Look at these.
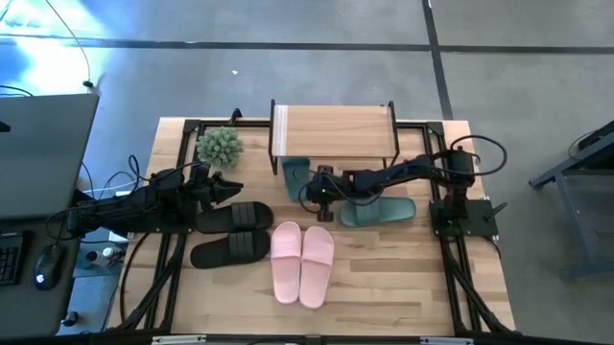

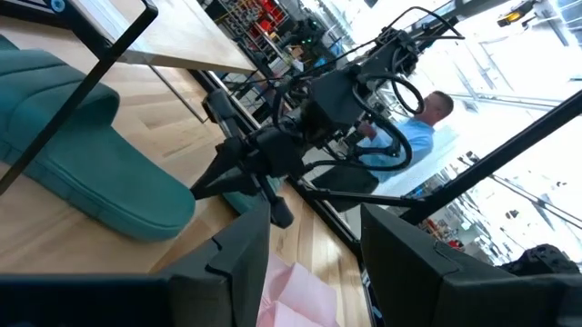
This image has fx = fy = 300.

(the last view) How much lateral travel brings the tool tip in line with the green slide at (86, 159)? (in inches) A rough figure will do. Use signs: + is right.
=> -7
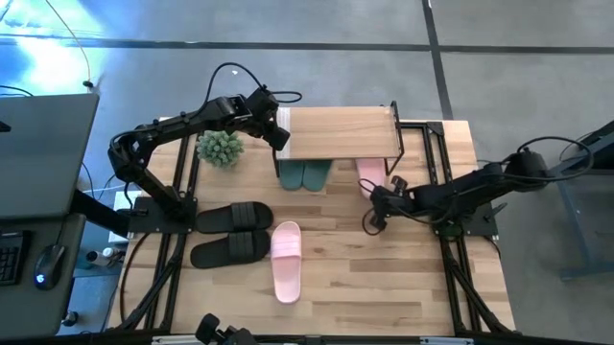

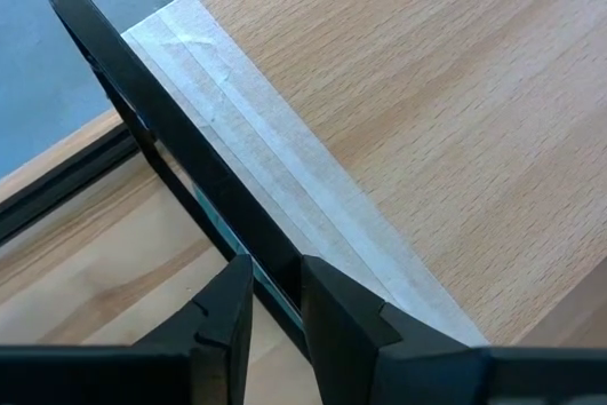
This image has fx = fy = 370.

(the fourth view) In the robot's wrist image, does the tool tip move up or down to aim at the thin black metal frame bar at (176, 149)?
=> up
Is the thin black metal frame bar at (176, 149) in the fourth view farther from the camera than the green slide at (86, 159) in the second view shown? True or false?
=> false
